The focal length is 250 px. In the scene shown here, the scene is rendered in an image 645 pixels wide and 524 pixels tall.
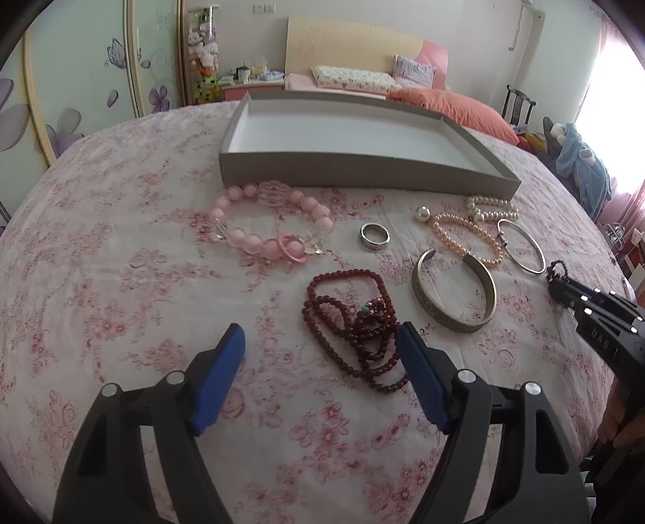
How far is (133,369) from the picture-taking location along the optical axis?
9.9 cm

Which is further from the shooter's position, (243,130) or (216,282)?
(243,130)

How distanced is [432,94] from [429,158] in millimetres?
1157

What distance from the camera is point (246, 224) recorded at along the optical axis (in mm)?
172

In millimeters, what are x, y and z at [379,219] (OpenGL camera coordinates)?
(44, 33, -191)

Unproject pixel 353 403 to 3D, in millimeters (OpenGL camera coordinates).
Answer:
(15, -69, -108)

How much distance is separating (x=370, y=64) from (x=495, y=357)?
7.667ft

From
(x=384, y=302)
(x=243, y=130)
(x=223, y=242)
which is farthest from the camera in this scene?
(x=243, y=130)

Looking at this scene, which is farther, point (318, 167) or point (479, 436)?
point (318, 167)

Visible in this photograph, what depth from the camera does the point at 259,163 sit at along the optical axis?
0.585 feet

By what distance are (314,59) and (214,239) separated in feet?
7.074

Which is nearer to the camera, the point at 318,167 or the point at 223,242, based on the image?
the point at 223,242

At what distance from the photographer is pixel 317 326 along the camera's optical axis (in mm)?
129

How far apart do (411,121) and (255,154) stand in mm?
306

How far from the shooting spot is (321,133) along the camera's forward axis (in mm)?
278

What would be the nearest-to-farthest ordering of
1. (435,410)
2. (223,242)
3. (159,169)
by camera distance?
(435,410) → (223,242) → (159,169)

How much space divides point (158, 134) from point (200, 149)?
0.116 meters

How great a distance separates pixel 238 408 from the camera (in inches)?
3.94

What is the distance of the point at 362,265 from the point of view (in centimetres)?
16.1

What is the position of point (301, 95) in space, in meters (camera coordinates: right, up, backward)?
(-0.031, 0.243, -0.308)

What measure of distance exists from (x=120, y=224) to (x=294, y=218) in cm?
15.2

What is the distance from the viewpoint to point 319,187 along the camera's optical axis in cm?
20.8

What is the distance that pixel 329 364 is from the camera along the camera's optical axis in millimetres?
120
